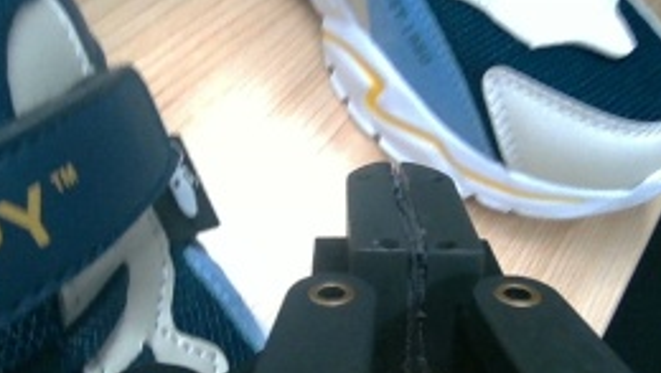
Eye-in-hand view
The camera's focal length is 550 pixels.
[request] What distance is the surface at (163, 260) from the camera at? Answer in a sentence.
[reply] Its depth is about 9.8 cm.
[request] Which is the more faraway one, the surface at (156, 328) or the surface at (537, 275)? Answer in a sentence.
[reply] The farther one is the surface at (537, 275).
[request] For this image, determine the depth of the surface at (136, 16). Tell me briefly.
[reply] Looks like 20.5 cm.
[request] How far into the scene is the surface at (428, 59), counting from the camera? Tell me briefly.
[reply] About 16.2 cm from the camera.
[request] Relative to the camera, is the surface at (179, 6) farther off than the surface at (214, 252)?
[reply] yes
